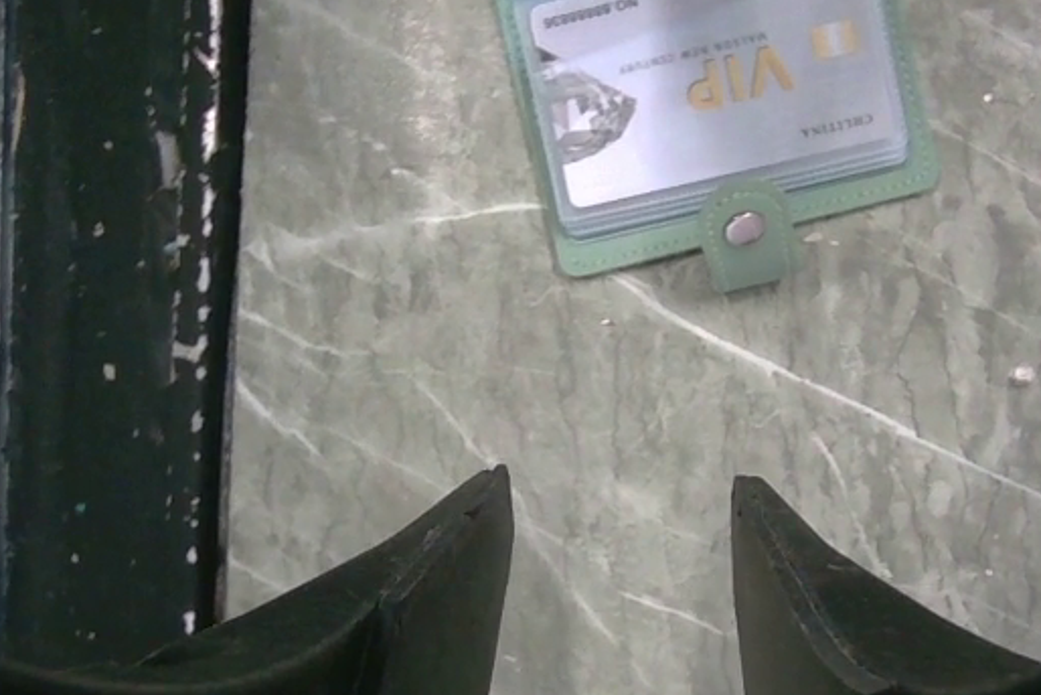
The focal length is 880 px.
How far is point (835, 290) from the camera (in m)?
0.242
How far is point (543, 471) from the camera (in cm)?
25.2
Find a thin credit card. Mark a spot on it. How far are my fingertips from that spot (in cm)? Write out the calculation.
Where the fingertips would meet: at (615, 495), depth ~ 14.9 cm
Thin credit card: at (713, 75), depth ~ 22.6 cm
Ahead = object depth - fingertip depth = 22.6 - 14.9 = 7.7 cm
Right of the fingertips ~ 2.2 cm
Down from the fingertips ~ -9.8 cm
Total distance = sqrt(ahead**2 + right**2 + down**2) = sqrt(7.7**2 + 2.2**2 + (-9.8)**2) = 12.7 cm
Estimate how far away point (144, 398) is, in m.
0.257
